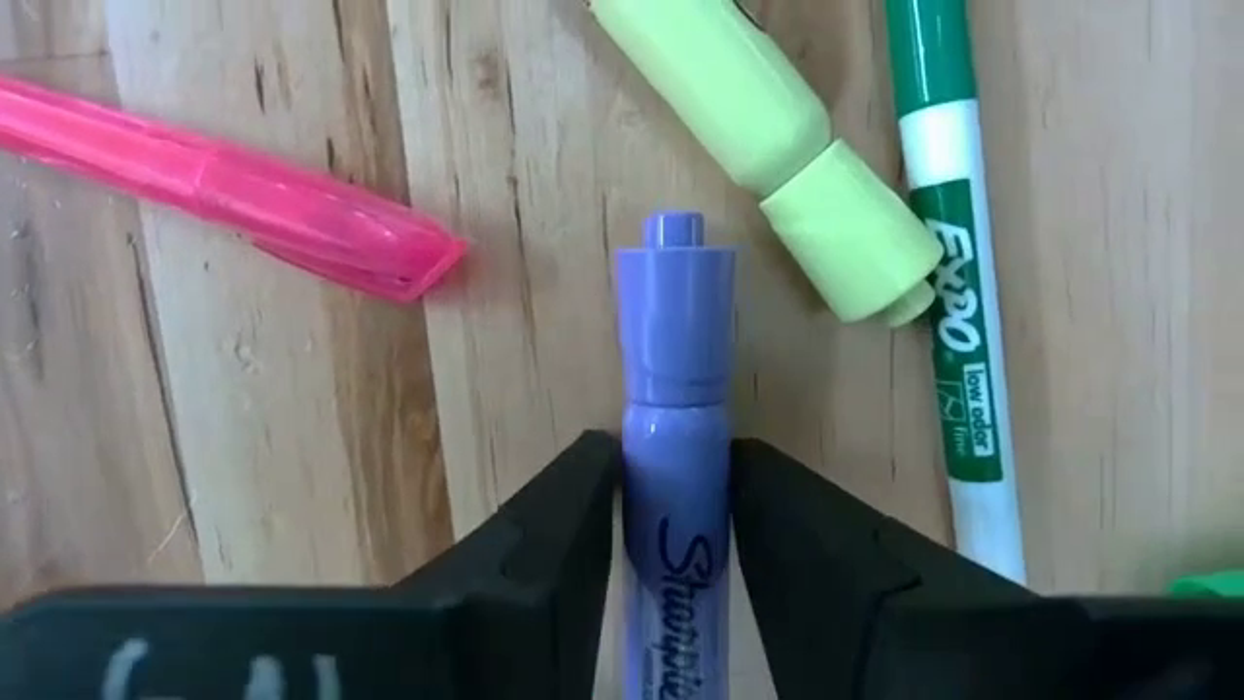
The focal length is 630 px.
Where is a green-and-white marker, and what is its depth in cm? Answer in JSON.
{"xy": [955, 271], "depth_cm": 8.1}
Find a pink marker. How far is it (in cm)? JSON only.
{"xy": [234, 175], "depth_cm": 7.6}
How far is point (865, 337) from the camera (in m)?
0.086
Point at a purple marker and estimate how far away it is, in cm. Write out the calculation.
Position in the image: (675, 370)
Opposite edges: (622, 455), (729, 455)
Apparent span = 729 − 622 = 107 px
Physical span ≈ 1.4 cm
Depth = focal length × physical span ÷ apparent span = 630 × 1.4 ÷ 107 = 8.2 cm
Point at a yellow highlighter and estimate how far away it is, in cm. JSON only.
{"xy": [766, 156], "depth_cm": 7.5}
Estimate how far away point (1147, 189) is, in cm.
8.5
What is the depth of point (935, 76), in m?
0.077
